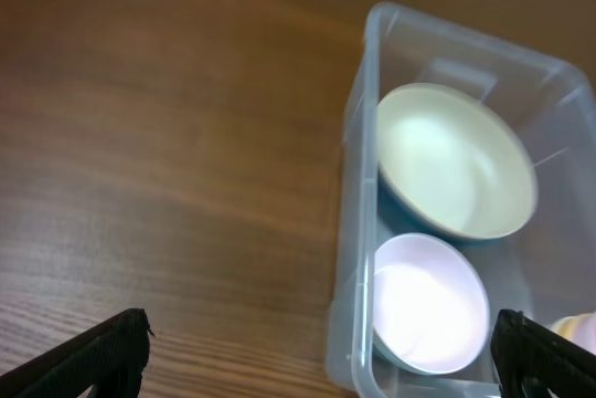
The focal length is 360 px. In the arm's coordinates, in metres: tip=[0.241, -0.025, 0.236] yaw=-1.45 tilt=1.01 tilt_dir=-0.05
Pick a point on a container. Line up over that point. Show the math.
Container: pixel (573, 265)
Where the gripper would land: (243, 382)
Error right in the image: about 0.336 m
Error up in the image: about 0.118 m
Image right, in the arm's axes = (cos(yaw), sin(yaw)) = (cos(-1.45), sin(-1.45)) = (0.121, -0.993)
Image up, in the arm's axes = (-sin(yaw), cos(yaw)) = (0.993, 0.121)
Move = error right * image right + error up * image up = 0.336 * (0.121, -0.993) + 0.118 * (0.993, 0.121) = (0.158, -0.319) m
Target = tip + move = (0.241, -0.025) + (0.158, -0.319) = (0.399, -0.344) m
Length of the move = sqrt(0.158^2 + (-0.319)^2) = 0.356 m
Lined up already (within 0.02 m)? 0.356 >= 0.02, so no
